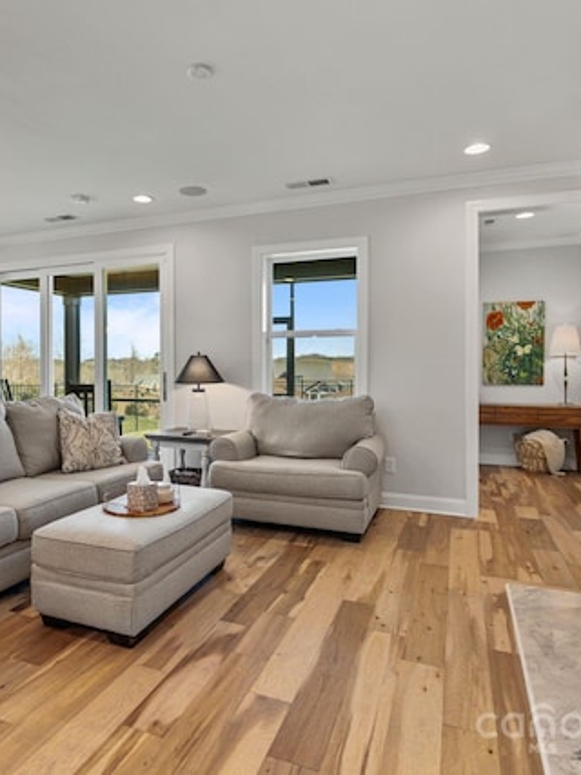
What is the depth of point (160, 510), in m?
2.63
